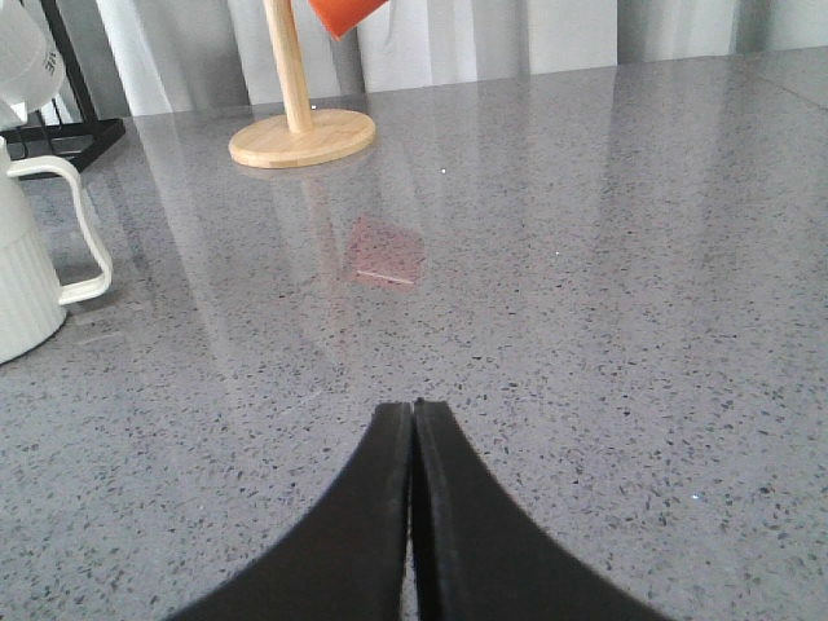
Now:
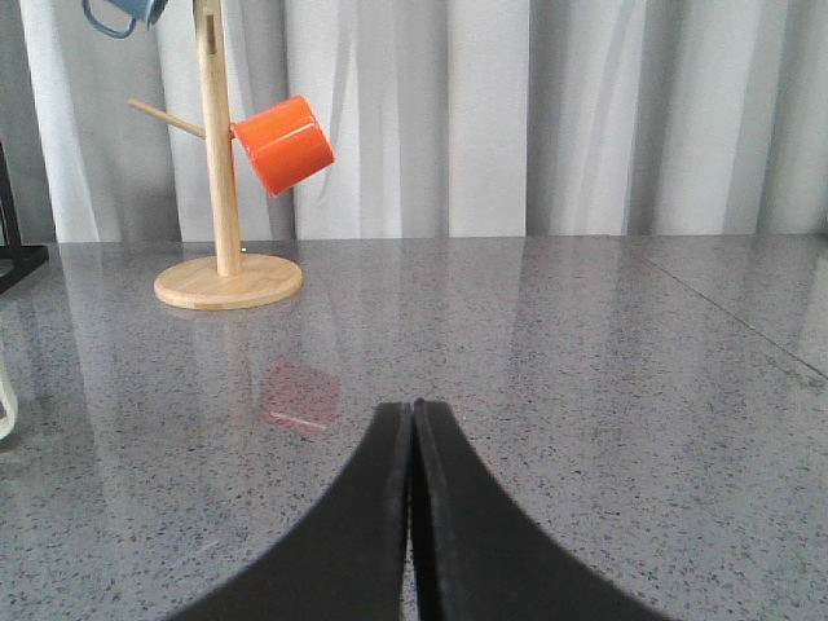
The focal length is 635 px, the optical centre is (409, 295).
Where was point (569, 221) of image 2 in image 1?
[668, 45]
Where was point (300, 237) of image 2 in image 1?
[370, 89]
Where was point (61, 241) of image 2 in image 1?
[135, 114]
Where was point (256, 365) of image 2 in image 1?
[337, 216]
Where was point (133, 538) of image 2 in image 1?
[235, 376]
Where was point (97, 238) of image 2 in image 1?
[169, 109]
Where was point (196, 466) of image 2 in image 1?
[287, 311]
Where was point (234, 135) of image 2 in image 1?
out of view
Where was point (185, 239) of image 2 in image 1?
[254, 102]
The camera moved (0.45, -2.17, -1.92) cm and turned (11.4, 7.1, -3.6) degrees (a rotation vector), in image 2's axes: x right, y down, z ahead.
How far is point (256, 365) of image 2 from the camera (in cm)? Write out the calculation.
Same point in image 1: (337, 216)
Lens distortion: small
Corrected for the turn = (337, 216) rotated by (-11.4, -7.1, 3.6) degrees = (257, 336)
Parallax in y = 336 - 365 = -29 px
Pixels from centre = 336 - 295 = 41 px
Depth = (focal length · move down - pixels from centre · move ahead) / parallax = (635 · (-2.17) - 41 · (-1.92)) / (-29) = (-1377.95 - (-78.72)) / (-29) = -1299.23 / (-29) = 44.8 cm
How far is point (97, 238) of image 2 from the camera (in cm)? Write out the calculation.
Same point in image 1: (169, 109)
Lens distortion: small
Corrected for the turn = (169, 109) rotated by (-11.4, -7.1, 3.6) degrees = (95, 217)
Parallax in y = 217 - 238 = -21 px
Pixels from centre = 217 - 295 = -78 px
Depth = (focal length · move down - pixels from centre · move ahead) / parallax = (635 · (-2.17) - (-78) · (-1.92)) / (-21) = (-1377.95 - 149.76) / (-21) = -1527.71 / (-21) = 72.7 cm
